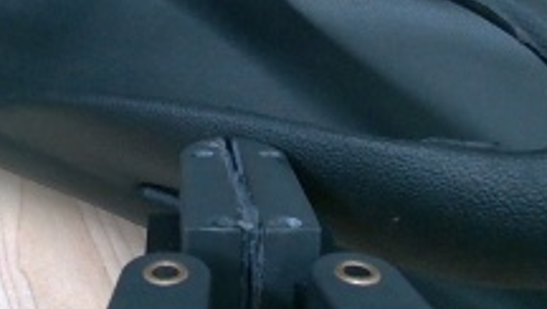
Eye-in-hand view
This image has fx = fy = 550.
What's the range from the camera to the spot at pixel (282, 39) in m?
0.132
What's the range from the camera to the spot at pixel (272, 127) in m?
0.096
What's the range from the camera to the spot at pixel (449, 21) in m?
0.108
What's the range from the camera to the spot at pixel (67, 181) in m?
0.135
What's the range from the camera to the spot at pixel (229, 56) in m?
0.137
